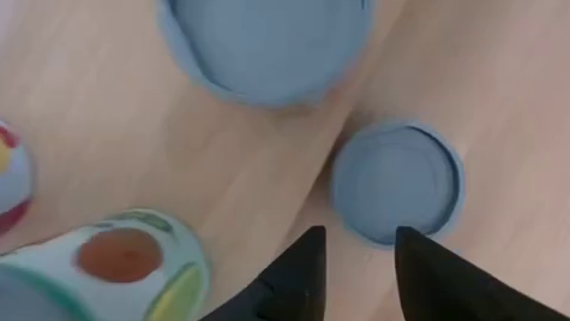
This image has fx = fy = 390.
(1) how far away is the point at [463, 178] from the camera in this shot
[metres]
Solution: About 0.180 metres
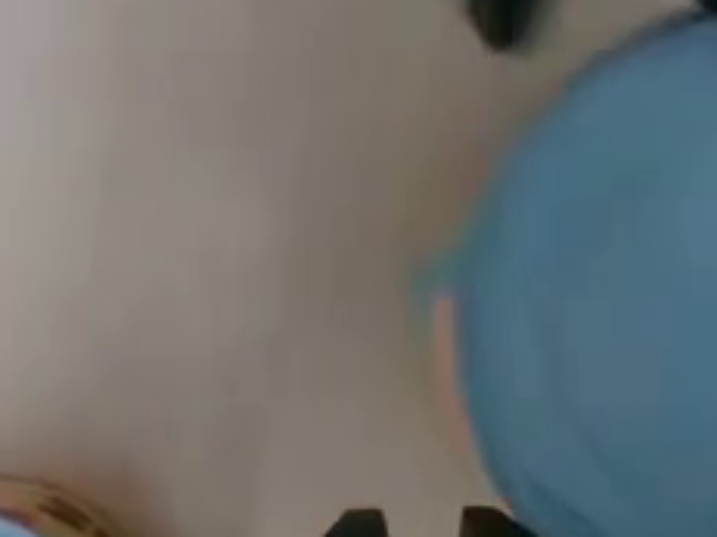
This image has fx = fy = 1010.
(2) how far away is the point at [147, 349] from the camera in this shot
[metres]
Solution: About 0.202 metres
